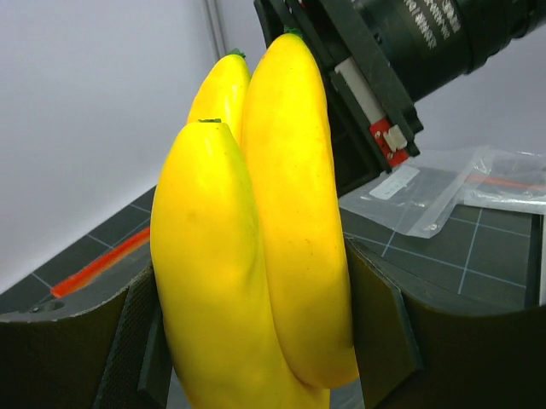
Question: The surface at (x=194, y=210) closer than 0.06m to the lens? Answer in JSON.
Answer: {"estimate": false}

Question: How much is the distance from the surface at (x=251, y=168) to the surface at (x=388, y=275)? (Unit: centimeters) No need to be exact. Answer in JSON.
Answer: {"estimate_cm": 5}

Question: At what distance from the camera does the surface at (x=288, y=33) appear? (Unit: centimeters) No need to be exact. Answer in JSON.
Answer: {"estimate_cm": 14}

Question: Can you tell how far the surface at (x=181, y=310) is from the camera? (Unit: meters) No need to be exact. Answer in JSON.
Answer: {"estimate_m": 0.07}

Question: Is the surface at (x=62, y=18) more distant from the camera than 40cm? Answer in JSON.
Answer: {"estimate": true}

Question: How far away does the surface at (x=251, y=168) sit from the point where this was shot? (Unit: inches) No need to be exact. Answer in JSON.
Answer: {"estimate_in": 4}

